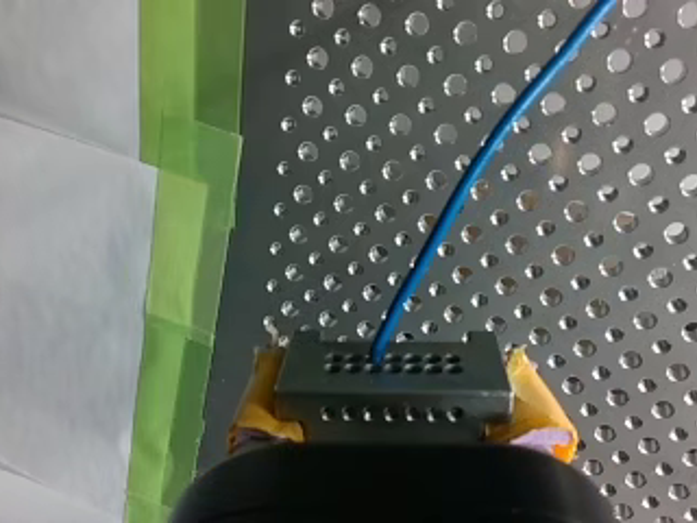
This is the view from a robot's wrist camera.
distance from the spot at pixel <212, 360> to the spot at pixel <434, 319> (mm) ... 125
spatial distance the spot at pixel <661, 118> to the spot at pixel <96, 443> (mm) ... 353
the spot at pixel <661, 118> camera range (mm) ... 249
